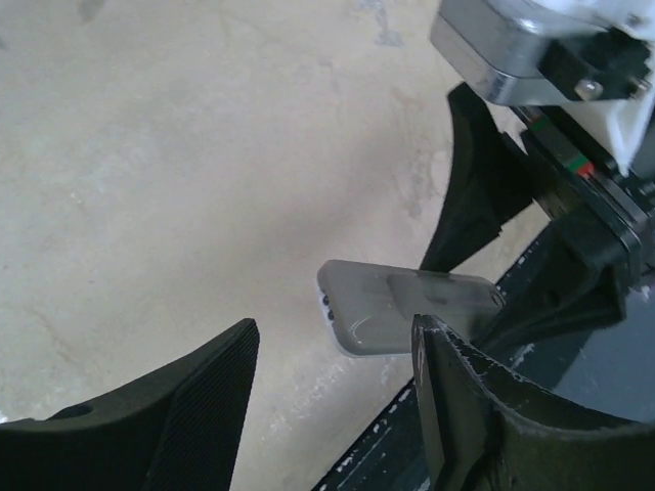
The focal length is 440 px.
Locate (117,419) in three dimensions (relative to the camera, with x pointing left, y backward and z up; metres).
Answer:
(0.031, -0.068, -0.026)

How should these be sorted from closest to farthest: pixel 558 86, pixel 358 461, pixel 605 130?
pixel 558 86 → pixel 605 130 → pixel 358 461

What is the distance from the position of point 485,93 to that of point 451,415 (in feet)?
0.278

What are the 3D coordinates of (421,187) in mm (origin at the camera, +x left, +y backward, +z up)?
(-86, -398, 53)

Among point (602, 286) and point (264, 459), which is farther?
point (264, 459)

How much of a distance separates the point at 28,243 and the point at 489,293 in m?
0.286

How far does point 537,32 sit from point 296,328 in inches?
10.69

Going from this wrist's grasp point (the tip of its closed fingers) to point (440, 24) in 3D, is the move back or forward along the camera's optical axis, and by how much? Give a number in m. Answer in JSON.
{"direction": "back", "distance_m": 0.020}

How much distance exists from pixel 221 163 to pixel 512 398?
0.300 m

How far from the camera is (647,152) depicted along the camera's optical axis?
0.151 metres

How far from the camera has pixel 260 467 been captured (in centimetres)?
31.0

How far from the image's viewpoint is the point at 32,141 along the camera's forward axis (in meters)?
0.300

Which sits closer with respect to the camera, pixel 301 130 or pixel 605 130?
pixel 605 130

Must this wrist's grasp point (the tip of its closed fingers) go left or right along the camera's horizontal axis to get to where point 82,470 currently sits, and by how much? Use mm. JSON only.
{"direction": "left", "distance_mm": 34}

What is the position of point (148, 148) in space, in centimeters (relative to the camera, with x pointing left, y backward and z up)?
(12.6, -32.4, 6.9)

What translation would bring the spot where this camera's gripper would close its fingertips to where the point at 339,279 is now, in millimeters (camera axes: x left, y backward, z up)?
(-1, -53, 10)

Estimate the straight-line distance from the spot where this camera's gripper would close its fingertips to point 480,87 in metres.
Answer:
0.084

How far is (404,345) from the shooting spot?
0.200 metres

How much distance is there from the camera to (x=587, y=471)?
0.047m

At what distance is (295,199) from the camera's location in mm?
354

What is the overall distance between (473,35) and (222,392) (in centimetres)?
11.4

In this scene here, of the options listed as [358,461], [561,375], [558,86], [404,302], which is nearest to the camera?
[558,86]

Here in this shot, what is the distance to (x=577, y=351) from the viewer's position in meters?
0.420

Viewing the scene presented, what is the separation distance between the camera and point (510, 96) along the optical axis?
0.375 ft

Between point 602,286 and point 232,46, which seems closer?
point 602,286

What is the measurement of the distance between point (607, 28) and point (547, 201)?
107 mm

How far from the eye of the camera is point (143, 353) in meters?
0.299
